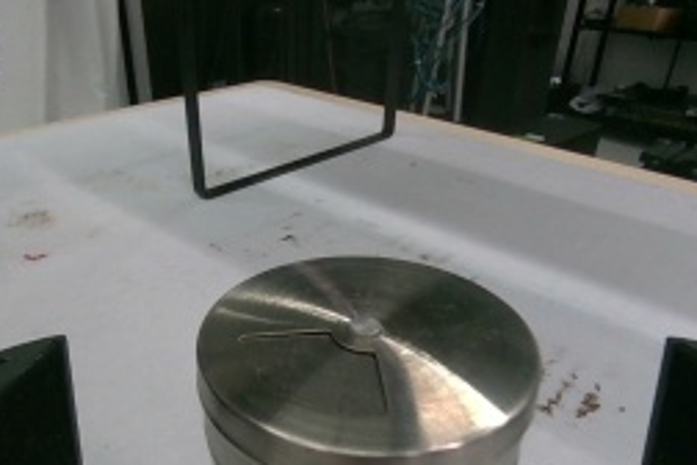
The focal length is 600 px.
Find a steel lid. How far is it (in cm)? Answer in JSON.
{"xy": [372, 358], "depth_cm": 8.3}
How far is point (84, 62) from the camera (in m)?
1.636
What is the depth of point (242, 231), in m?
0.349
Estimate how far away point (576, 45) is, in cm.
298.4
